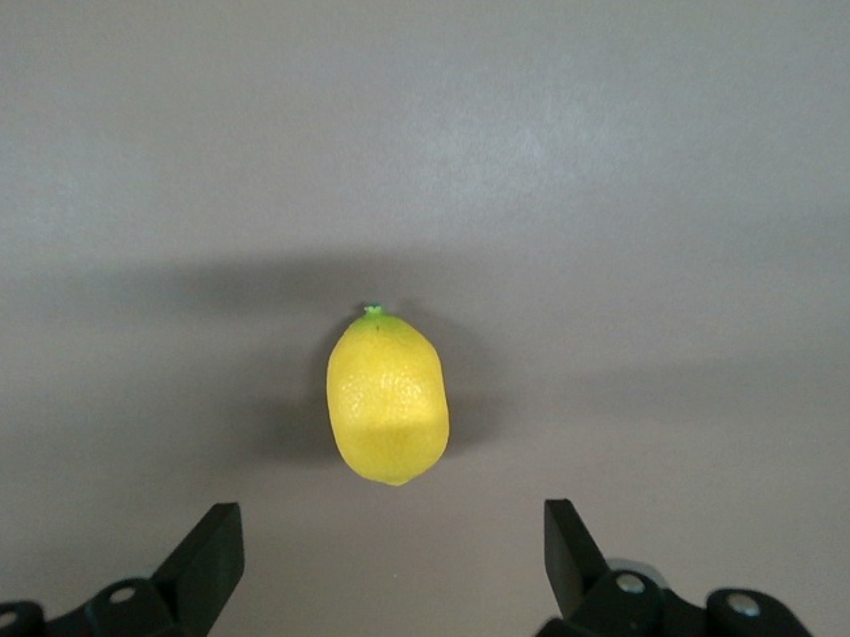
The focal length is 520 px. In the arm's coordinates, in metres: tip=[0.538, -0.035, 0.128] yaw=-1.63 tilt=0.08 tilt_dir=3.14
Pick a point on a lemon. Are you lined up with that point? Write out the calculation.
Lemon: at (387, 397)
Going straight down, the gripper lands at: (402, 417)
Gap right in the picture ≈ -0.007 m
Gap up in the picture ≈ 0.010 m
Picture right, in the arm's axes = (cos(yaw), sin(yaw)) = (cos(-1.63), sin(-1.63)) = (-0.059, -0.998)
Picture up, in the arm's axes = (-sin(yaw), cos(yaw)) = (0.998, -0.059)
Move = gap right × picture right + gap up × picture up = -0.007 × (-0.059, -0.998) + 0.010 × (0.998, -0.059) = (0.010, 0.006) m
Target = tip + move = (0.538, -0.035) + (0.010, 0.006) = (0.548, -0.029) m
Distance to move = √(0.010² + 0.006²) = 0.012 m
Lined up (within 0.02 m)? 0.012 < 0.02, so yes
